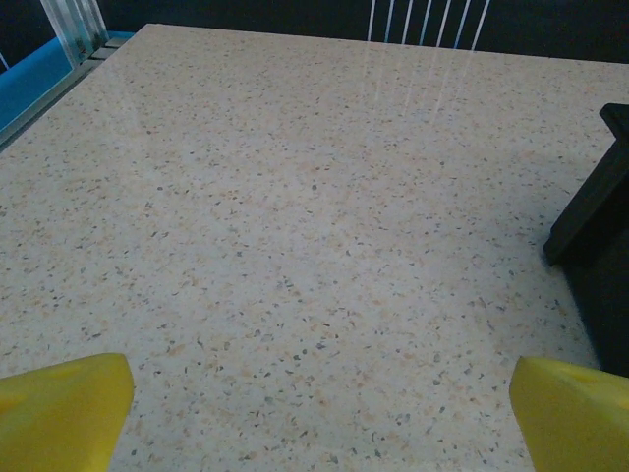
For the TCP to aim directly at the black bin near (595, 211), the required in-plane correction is 5.1 in to the right and 0.0 in up.
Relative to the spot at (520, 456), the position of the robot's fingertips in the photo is higher.
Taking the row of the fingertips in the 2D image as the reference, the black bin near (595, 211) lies above it.
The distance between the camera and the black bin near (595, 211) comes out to 7.1 in.
